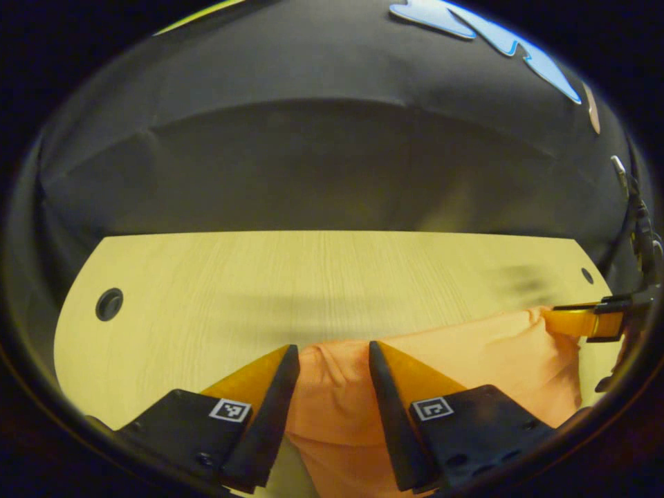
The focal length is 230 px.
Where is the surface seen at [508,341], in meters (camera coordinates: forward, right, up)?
(0.159, 0.188, -0.110)

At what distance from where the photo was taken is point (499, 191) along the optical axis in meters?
0.285

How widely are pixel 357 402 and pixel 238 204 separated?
0.312m

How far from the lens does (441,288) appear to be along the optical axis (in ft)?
0.770

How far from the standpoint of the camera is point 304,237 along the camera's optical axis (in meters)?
0.291

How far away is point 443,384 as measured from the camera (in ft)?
0.269

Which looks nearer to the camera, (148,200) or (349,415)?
(349,415)

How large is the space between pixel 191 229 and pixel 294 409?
334 millimetres

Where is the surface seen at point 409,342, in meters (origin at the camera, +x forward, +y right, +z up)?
(0.167, 0.067, -0.092)

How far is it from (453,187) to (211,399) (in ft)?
1.227

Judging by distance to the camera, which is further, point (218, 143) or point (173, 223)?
point (173, 223)

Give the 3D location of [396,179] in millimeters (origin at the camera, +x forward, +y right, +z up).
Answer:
(289, 91, 112)

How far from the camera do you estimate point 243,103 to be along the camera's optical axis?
0.209 m

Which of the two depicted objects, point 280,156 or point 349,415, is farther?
point 280,156

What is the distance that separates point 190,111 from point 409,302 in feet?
1.296

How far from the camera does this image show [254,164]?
267 millimetres

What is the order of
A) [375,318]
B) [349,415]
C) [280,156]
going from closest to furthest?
[349,415] < [375,318] < [280,156]

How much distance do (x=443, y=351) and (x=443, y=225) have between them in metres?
0.247

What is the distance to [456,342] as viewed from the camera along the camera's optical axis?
16.5 centimetres

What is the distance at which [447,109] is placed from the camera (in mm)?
205

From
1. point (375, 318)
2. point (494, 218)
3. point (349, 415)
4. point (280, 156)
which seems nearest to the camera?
point (349, 415)

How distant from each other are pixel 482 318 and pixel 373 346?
14.6cm

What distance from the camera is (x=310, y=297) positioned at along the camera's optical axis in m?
0.218
